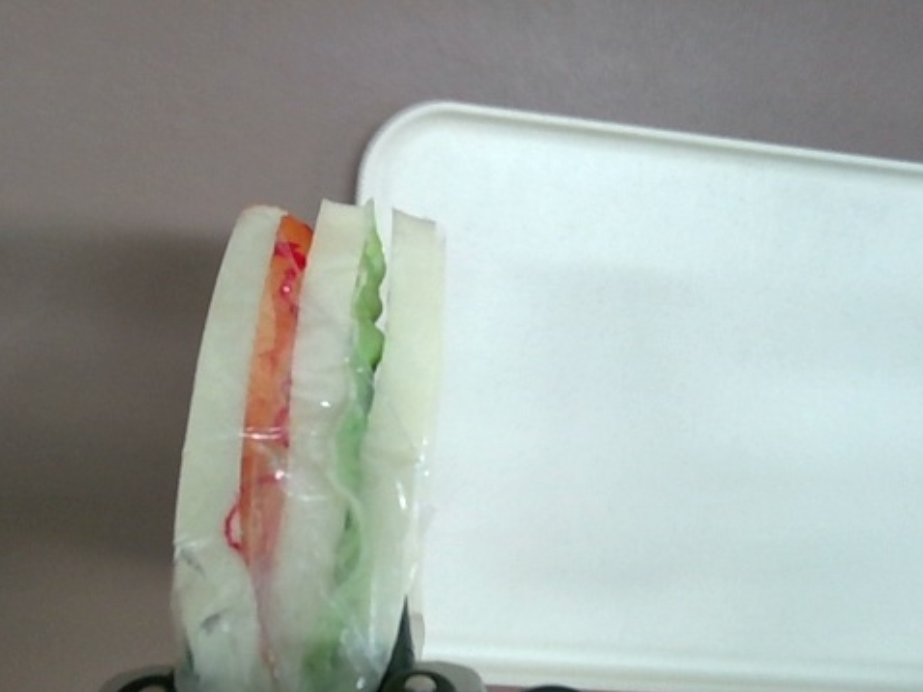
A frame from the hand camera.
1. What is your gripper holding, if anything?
A sandwich in clear plastic wrap
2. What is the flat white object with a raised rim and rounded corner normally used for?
It looks like a tray, which is normally used for holding or carrying things.
3. Say how the jaws should travel, in their own frame, to arrive at the sandwich at [306, 509].
Left 0.3 centimeters; up 4.0 centimeters; back 4.1 centimeters.
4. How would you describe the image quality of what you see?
Slightly soft and grainy, with dull lighting
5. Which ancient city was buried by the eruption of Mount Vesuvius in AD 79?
Pompeii
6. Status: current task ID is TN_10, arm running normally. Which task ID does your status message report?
The current task ID is TN_10.
